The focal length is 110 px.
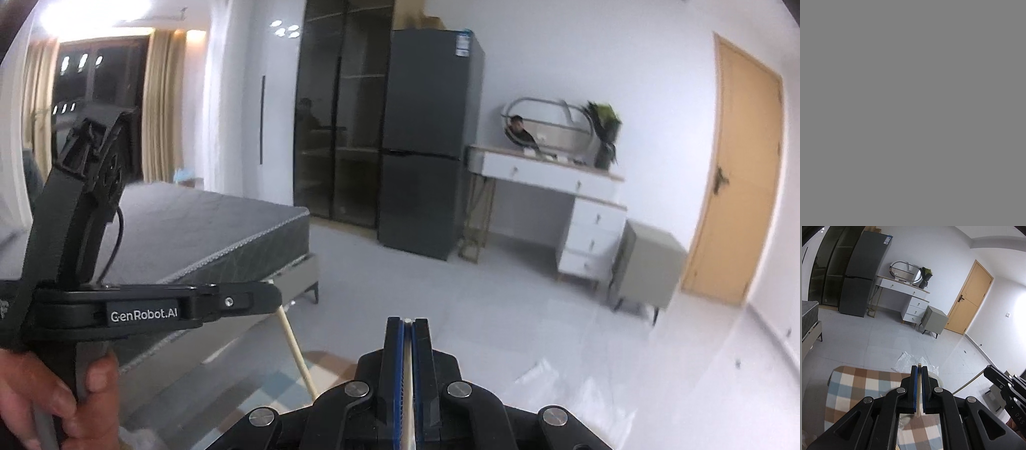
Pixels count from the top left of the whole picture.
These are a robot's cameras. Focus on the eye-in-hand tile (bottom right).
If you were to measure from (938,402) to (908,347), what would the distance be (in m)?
1.383

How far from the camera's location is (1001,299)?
199.5cm

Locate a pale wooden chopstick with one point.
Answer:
(918, 391)

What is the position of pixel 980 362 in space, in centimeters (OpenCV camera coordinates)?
(141.7, 52.3, 192.9)

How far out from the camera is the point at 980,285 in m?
2.245

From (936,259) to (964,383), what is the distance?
2.303 m

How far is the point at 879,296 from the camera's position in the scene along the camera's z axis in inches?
73.65

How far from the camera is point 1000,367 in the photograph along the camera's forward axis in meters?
1.847

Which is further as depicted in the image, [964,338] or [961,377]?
[964,338]

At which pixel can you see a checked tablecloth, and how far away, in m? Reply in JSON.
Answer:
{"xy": [862, 386], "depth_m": 0.402}

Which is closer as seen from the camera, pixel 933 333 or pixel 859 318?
pixel 859 318

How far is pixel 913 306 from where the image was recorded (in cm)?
179.9

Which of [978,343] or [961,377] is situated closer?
[961,377]

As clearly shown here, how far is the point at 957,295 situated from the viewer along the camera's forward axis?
2315mm

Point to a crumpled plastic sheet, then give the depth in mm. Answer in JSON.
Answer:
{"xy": [908, 362], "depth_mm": 1164}

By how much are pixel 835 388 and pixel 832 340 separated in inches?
34.61

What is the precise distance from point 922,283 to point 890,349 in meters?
1.450

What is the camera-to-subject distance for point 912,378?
9.2 centimetres

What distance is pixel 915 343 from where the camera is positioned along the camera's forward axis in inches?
63.41

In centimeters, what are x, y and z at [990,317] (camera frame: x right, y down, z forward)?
(208.7, -60.8, 236.0)
